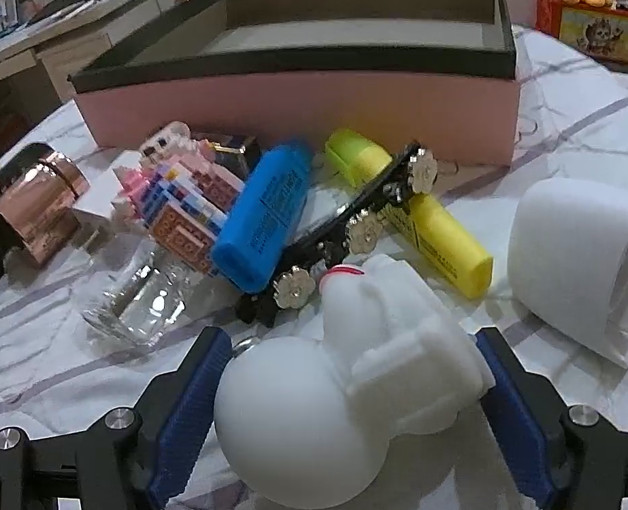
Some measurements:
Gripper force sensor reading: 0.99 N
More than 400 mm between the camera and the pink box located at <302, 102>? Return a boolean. false
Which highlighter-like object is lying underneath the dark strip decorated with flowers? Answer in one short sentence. The yellow one is lying under the flower-decorated strip.
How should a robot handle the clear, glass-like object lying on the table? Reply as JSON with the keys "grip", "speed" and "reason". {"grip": "gentle", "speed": "slow", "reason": "it looks smooth and may be breakable"}
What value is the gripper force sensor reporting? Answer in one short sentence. The gripper force sensor reports 0.99 N.
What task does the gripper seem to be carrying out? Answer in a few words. Picking up a white object
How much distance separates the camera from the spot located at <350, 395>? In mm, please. approx. 87 mm
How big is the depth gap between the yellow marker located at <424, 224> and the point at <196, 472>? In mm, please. approx. 31 mm
